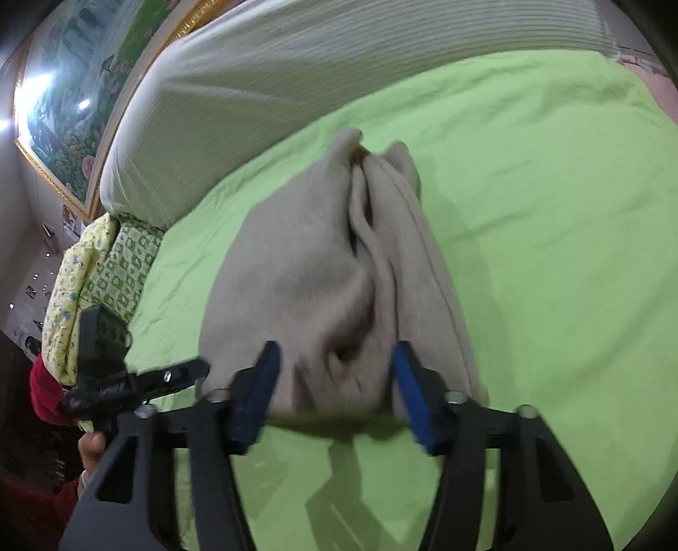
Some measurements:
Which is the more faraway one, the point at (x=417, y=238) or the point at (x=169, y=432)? the point at (x=417, y=238)
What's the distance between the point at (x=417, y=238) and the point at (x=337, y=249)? 4.6 centimetres
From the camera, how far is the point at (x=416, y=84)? 28.4 centimetres
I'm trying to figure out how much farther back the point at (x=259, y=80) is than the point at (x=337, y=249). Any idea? 17.9 centimetres
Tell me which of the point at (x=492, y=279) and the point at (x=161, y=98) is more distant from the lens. the point at (x=161, y=98)
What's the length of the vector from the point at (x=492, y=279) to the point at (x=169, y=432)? 17.5 centimetres
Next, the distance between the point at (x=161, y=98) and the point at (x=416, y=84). 46.9 centimetres
